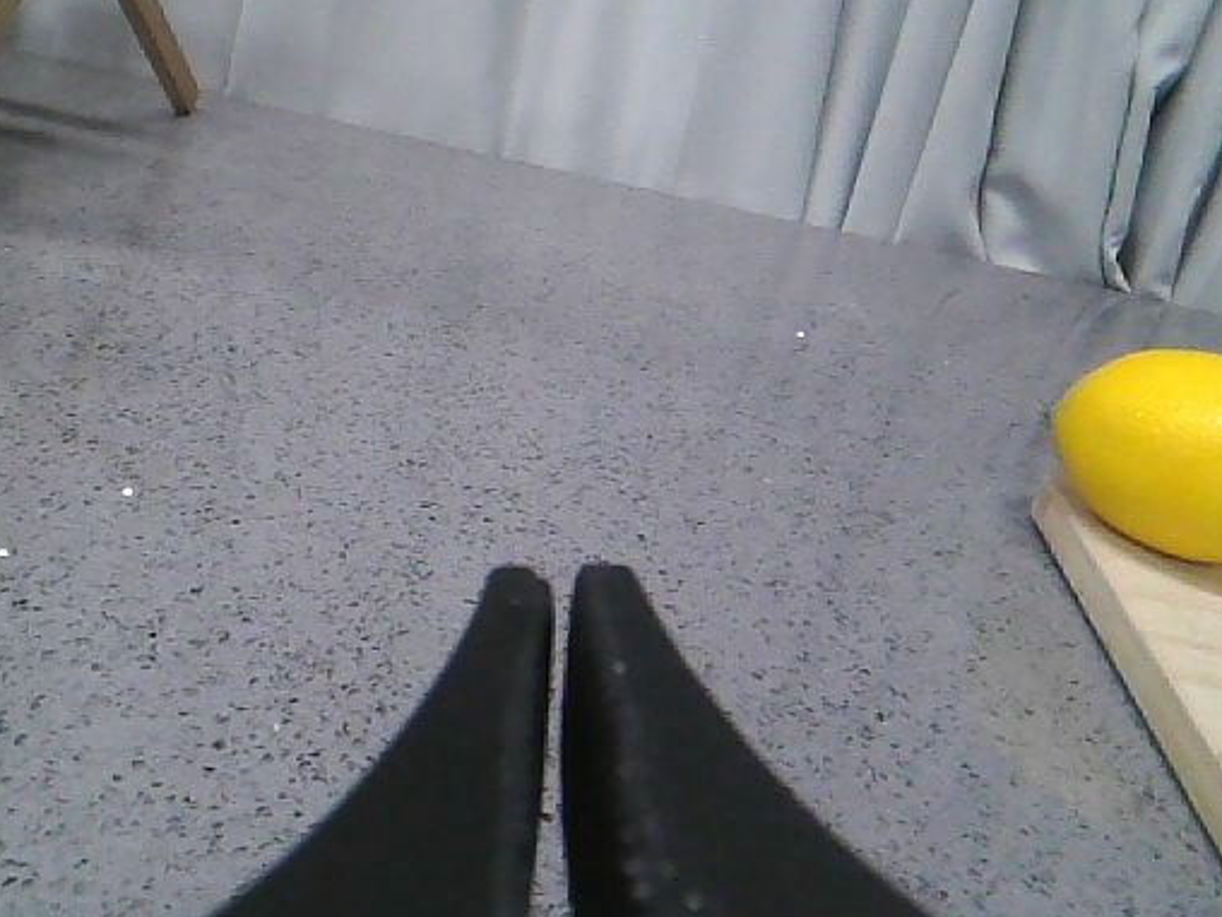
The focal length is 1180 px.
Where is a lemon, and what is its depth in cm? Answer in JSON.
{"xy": [1194, 456], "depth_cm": 36.2}
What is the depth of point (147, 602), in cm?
30.0
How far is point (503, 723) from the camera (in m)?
0.084
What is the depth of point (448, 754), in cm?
8.0
